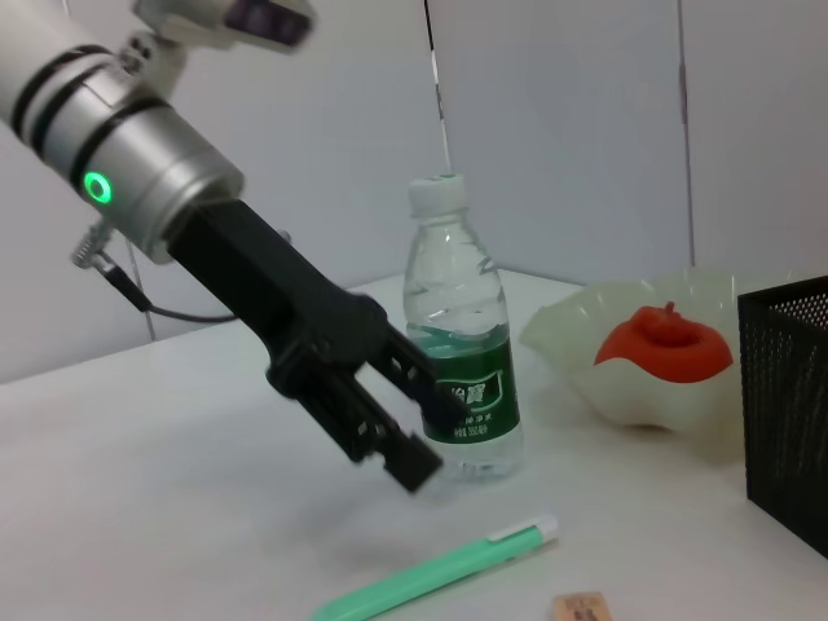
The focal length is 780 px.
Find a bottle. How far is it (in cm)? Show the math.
Location: (461, 349)
Opposite edges: (438, 177), (477, 479)
Apparent span = sqrt((477 - 438)**2 + (479 - 177)**2) = 305 px
Physical span ~ 17.5 cm
Distance from the camera = focal length * physical span / apparent span = 780 * 17.5 / 305 = 44.8 cm
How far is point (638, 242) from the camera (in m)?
0.742
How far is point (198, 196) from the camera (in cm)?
34.8
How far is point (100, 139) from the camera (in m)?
0.344
